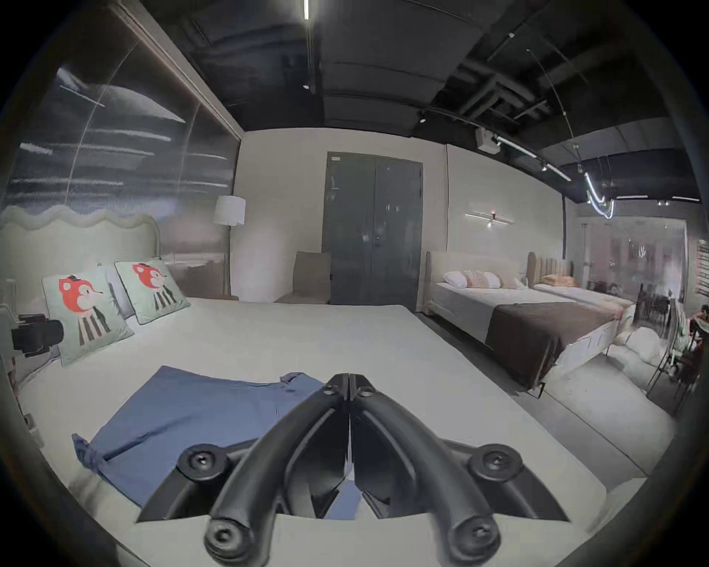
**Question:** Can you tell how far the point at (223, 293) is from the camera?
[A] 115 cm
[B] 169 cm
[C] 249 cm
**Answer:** [C] 249 cm

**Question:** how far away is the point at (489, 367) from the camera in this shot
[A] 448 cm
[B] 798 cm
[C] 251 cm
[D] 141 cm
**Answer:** [D] 141 cm

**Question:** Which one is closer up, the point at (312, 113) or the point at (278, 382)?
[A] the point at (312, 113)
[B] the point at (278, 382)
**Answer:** [B] the point at (278, 382)

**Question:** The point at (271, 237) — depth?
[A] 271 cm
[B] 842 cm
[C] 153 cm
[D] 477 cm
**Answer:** [A] 271 cm

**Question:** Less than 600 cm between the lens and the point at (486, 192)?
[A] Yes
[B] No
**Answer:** [A] Yes

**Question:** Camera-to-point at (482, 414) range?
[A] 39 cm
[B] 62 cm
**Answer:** [A] 39 cm

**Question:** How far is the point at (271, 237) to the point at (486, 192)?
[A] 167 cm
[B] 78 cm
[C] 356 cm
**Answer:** [C] 356 cm

